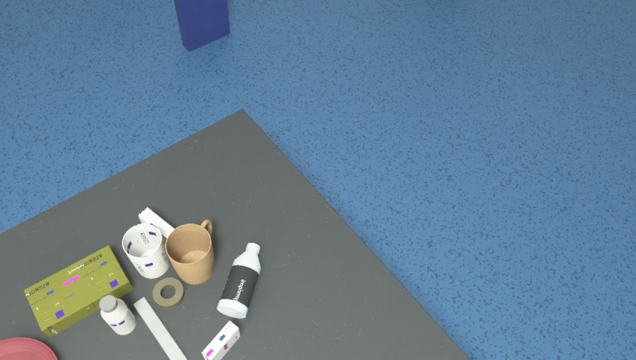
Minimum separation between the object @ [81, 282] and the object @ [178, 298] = 4.6 cm
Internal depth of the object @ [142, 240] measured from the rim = 11.4 cm
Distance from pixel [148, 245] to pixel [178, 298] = 14.5 cm
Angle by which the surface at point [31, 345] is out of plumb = 47°
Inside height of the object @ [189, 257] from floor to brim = 11.7 cm
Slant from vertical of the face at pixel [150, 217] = 89°
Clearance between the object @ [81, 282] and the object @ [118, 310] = 3.5 cm
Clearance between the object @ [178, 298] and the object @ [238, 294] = 8.4 cm
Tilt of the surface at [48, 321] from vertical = 89°
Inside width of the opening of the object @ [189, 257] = 8.9 cm
